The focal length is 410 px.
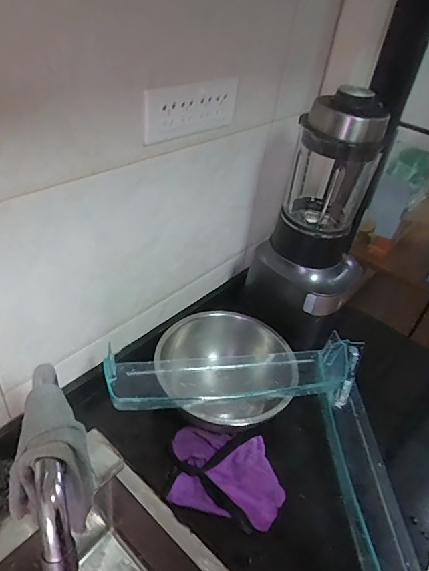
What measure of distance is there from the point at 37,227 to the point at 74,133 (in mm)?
123

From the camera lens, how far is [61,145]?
0.49m

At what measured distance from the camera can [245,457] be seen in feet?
2.14

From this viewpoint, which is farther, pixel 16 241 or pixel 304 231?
pixel 304 231

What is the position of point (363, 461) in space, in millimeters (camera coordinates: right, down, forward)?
(260, 309, 718)

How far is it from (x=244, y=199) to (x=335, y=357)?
38.3cm

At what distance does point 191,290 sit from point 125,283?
0.593 feet

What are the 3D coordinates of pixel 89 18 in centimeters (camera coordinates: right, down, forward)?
(-13.7, -29.5, 45.2)

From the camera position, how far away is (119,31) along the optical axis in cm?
48.0

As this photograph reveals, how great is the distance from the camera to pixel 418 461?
127.8cm

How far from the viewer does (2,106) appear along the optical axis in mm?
423

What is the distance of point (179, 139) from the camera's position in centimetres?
61.5

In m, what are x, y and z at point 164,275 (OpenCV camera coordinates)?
(-0.095, -0.020, 0.785)

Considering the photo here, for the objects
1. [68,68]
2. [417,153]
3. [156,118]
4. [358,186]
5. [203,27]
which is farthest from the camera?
[417,153]

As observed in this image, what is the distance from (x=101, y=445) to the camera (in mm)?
685

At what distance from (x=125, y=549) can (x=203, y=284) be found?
0.52m

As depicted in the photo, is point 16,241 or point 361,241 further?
point 361,241

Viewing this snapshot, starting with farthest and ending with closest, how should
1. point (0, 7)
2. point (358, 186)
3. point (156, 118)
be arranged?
point (358, 186) → point (156, 118) → point (0, 7)

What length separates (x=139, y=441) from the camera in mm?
755

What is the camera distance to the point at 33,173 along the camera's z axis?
1.563ft

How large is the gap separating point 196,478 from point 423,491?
1.02 m

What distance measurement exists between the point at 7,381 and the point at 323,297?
55.9 cm
